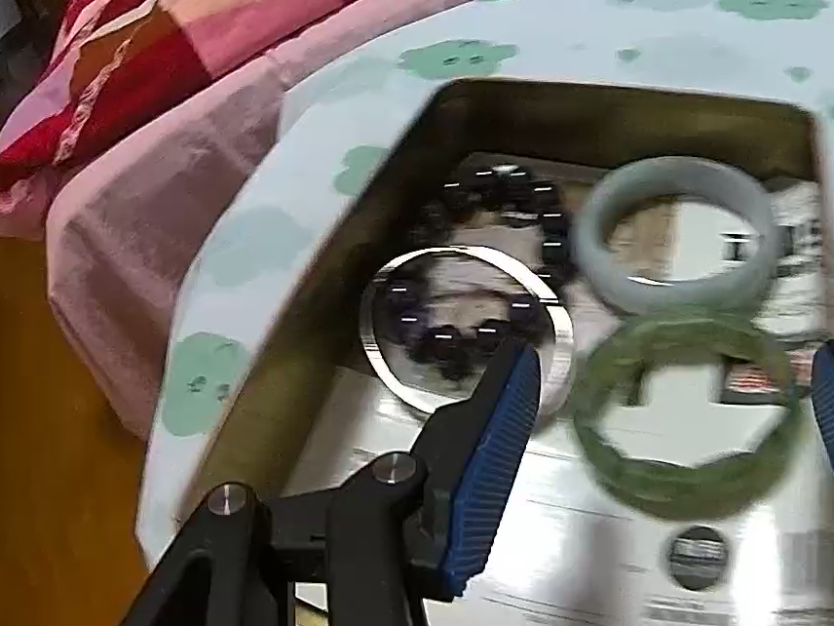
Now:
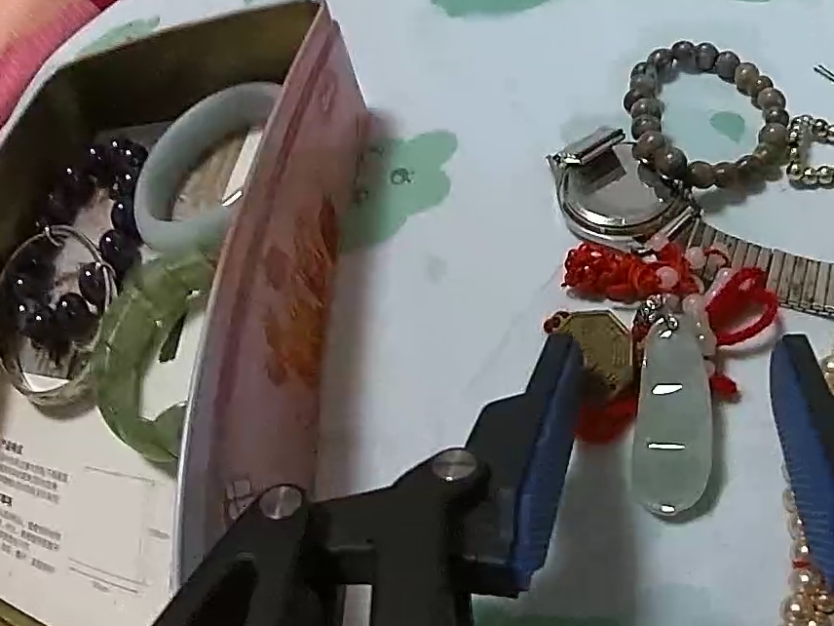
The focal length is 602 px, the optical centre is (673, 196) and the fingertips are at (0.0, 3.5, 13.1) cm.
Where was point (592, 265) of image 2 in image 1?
out of view
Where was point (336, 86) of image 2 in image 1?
[822, 190]
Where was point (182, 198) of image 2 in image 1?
[614, 249]
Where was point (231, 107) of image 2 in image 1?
[675, 176]
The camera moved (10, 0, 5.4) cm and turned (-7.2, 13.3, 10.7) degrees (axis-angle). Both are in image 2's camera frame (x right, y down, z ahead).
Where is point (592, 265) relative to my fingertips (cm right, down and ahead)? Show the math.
Match in image 1: out of view, so can't triangulate
Depth ≈ 14.5 cm
Right of the camera = (x − centre x) × depth ÷ focal length = (592 − 673) × 14.5 ÷ 602 = -2.0 cm
Down from the camera = (y − centre y) × depth ÷ focal length = (265 − 196) × 14.5 ÷ 602 = 1.7 cm
From the fingertips = (right, down, depth) − fingertips = (-2.0, 1.7, 14.5) − (0.0, 3.5, 13.1) = (-2.0, -1.8, 1.4) cm
Between the fingers? no
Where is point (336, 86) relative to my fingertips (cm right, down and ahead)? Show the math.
Match in image 1: (822, 190)
Lens distortion: too large to triangulate
Depth ≈ 15.9 cm
Right of the camera ≈ -10.2 cm
Down from the camera ≈ -3.3 cm
From the fingertips = (right, down, depth) − fingertips = (-10.2, -3.3, 15.9) − (0.0, 3.5, 13.1) = (-10.2, -6.8, 2.8) cm
Between the fingers? no
